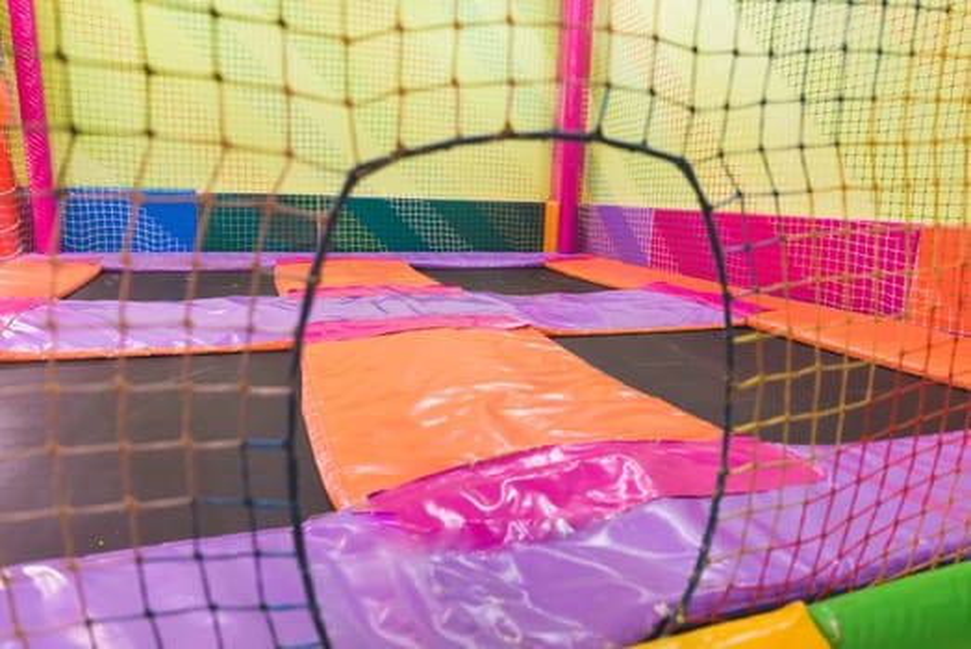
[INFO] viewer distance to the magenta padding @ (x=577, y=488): 1.58 m.
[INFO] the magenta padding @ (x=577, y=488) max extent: 0.79 m.
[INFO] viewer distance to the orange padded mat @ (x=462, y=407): 1.91 m.
